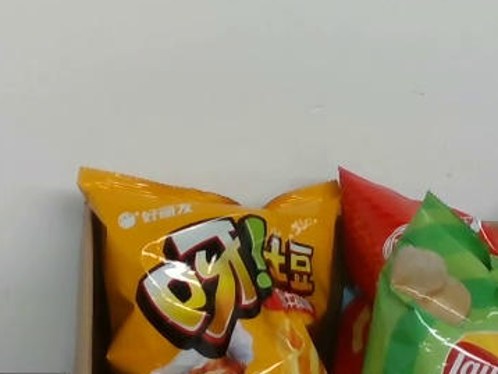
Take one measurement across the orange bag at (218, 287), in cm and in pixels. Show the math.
Actual size ~ 14.5 cm
Endpoints: (106, 285), (329, 290)
Size in pixels = sqrt((329 - 106)**2 + (290 - 285)**2) = 223 px
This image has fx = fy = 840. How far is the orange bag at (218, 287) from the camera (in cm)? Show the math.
Depth = focal length * actual size / size in pixels = 840 * 14.5 / 223 = 54.6 cm
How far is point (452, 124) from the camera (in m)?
0.58
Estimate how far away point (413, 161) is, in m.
0.59
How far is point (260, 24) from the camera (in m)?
0.53
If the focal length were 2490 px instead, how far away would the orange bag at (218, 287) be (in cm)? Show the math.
Depth = focal length * actual size / size in pixels = 2490 * 14.5 / 223 = 161.9 cm
